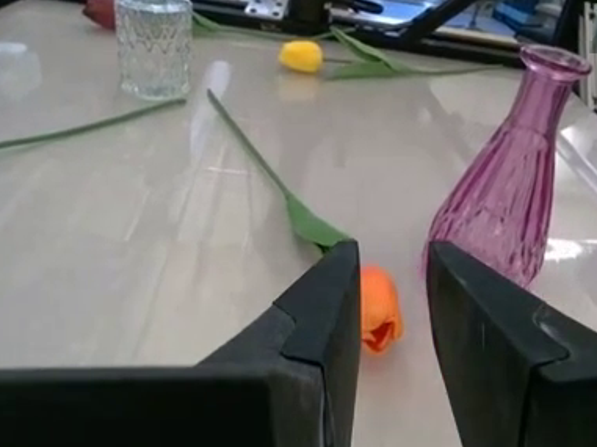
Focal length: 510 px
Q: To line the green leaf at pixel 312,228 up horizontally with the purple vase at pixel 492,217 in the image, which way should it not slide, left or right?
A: Left
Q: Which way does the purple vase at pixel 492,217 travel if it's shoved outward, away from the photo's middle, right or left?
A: Right
